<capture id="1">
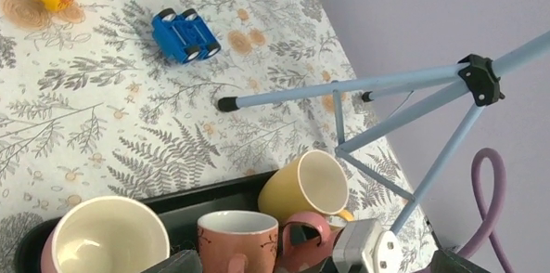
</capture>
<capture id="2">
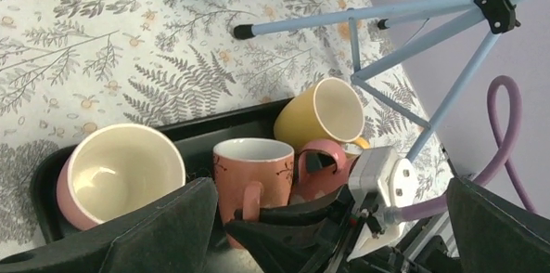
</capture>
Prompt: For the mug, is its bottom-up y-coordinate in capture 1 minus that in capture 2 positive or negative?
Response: negative

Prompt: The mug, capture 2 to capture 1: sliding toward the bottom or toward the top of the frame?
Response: toward the bottom

